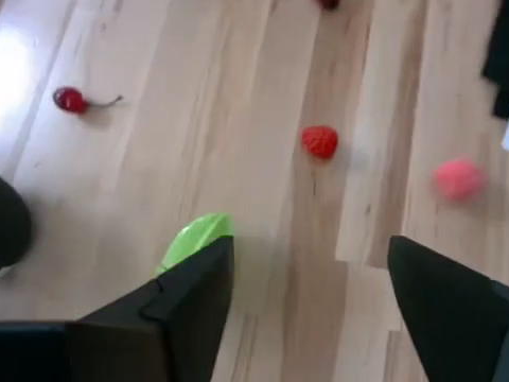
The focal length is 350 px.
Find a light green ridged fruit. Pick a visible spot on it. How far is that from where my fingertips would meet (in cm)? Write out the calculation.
Where the fingertips would meet: at (319, 254), depth ≈ 11.0 cm
Light green ridged fruit: at (211, 227), depth ≈ 22.3 cm
Ahead = object depth - fingertip depth = 22.3 - 11.0 = 11.3 cm
Right of the fingertips ≈ -5.9 cm
Down from the fingertips ≈ 0.2 cm
Straight-line distance = √(ahead² + right² + down²) = √(11.3² + (-5.9)² + 0.2²) = 12.7 cm
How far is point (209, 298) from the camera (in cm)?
7.9
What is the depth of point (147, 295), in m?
0.07
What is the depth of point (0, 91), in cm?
29.6
